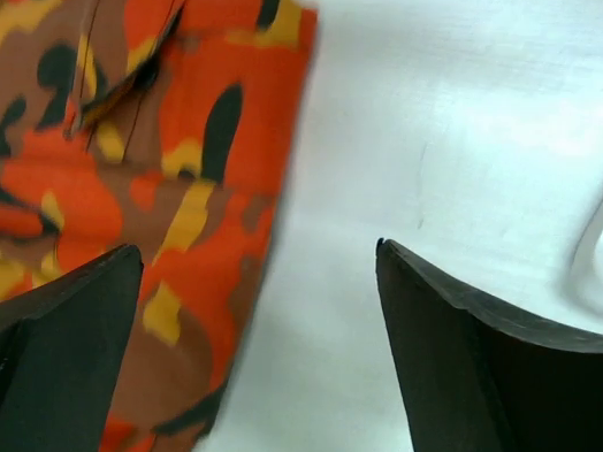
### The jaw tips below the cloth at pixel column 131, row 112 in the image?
yes

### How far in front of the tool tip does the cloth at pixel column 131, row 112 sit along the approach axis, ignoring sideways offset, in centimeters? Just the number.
10.8

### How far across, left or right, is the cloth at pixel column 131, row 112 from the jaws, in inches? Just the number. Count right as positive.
-2.8

